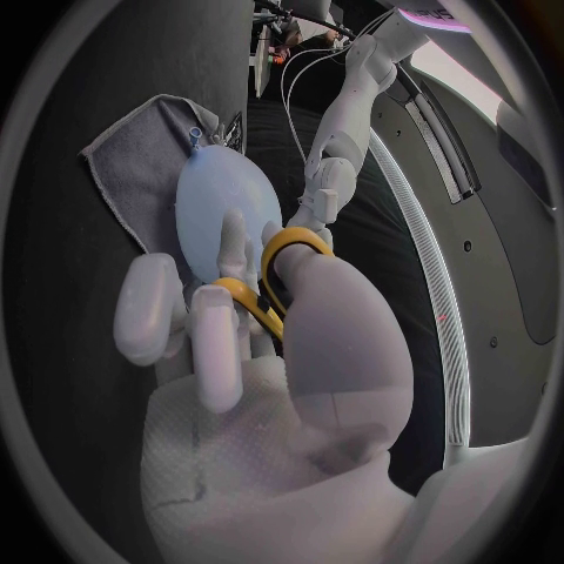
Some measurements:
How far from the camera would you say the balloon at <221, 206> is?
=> 16.8cm
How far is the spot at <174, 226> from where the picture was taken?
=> 20.8cm
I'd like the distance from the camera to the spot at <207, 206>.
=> 16.6cm
